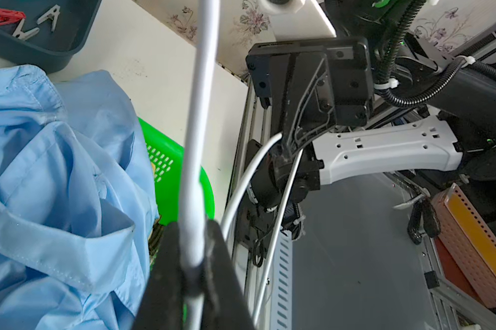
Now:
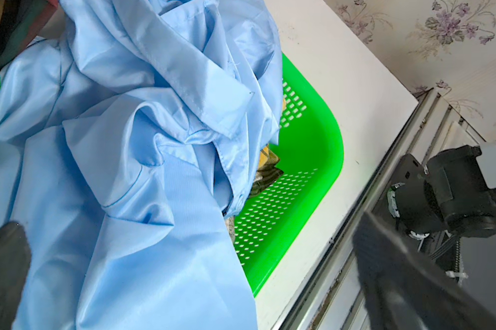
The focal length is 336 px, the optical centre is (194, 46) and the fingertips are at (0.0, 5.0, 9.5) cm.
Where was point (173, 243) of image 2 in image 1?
out of view
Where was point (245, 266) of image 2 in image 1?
out of view
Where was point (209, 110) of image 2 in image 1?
[97, 281]
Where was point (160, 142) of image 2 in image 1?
out of view
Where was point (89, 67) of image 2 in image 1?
out of view
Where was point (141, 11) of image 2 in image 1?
out of view
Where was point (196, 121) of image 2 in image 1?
[87, 293]
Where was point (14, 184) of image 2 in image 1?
out of view
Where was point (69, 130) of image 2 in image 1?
out of view
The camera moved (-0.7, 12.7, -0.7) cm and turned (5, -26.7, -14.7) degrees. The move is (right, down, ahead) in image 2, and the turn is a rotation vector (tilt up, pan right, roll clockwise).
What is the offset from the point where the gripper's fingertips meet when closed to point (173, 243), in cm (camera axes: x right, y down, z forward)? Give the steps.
Same point in image 1: out of view, so can't triangulate
Depth: about 22.5 cm
Right of the camera: about -1.4 cm
Down from the camera: about 12.4 cm
Offset = (right, down, depth) - fingertips = (-1.4, 12.4, 22.5) - (0.0, 5.0, 9.5) = (-1.4, 7.4, 13.0) cm
If I closed now, would that point be between the fingertips? no
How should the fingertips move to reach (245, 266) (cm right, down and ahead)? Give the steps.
Same point in image 1: out of view, so can't triangulate
Depth: about 28.9 cm
Right of the camera: about 4.4 cm
Down from the camera: about 17.7 cm
Offset = (right, down, depth) - fingertips = (4.4, 17.7, 28.9) - (0.0, 5.0, 9.5) = (4.4, 12.7, 19.4) cm
If I closed now, would that point be between the fingertips? no
